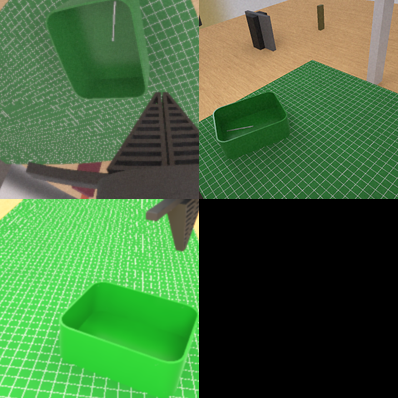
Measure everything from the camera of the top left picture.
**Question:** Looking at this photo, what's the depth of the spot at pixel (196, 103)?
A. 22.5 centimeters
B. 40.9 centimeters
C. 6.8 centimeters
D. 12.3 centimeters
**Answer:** B. 40.9 centimeters

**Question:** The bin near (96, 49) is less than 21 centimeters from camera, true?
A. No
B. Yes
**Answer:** A. No

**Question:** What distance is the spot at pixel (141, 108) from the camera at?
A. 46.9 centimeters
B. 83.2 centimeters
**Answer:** A. 46.9 centimeters

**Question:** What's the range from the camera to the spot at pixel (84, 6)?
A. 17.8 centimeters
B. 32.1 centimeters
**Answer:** B. 32.1 centimeters

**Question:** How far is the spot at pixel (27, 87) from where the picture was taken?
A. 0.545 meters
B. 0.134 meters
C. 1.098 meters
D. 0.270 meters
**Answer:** A. 0.545 meters

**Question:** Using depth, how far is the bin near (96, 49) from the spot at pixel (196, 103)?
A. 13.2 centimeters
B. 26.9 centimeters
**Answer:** B. 26.9 centimeters

